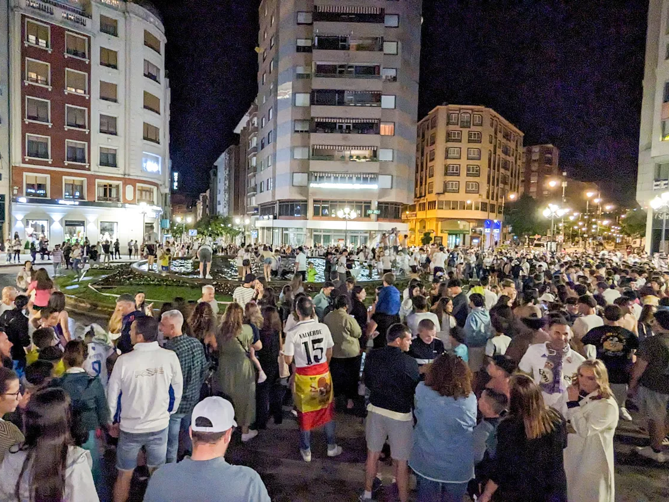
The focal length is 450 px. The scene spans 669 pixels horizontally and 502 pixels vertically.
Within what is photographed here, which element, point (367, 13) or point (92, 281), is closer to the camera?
point (92, 281)

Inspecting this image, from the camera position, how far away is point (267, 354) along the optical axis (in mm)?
6372

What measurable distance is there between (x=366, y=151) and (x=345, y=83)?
25.6 ft

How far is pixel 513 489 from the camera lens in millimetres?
3509

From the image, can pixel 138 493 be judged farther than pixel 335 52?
No

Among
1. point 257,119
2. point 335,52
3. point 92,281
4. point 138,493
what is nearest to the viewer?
point 138,493

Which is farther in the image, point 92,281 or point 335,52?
point 335,52

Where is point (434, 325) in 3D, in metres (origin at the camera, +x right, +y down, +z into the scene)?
(1.16, 0.88, 5.36)

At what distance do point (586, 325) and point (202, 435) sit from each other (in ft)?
21.1

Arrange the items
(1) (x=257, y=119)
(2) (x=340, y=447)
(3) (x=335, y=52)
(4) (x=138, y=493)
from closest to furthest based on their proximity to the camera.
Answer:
(4) (x=138, y=493) < (2) (x=340, y=447) < (3) (x=335, y=52) < (1) (x=257, y=119)

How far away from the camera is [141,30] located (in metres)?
41.2

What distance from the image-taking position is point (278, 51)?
178 feet

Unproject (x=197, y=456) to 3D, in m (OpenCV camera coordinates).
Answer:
(-0.72, 1.08, 2.28)

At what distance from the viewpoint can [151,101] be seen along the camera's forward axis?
144 feet

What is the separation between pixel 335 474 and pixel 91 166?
41.3m

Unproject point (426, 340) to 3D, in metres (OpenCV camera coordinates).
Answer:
(1.07, 1.05, 5.35)

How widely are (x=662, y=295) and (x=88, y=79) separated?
4351 centimetres

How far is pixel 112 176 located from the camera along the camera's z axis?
39895 millimetres

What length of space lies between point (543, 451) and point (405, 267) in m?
18.9

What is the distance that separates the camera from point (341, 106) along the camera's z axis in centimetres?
5045

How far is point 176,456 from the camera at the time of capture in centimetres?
489

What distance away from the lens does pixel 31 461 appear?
227 cm

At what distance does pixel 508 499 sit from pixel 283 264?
18.9 metres
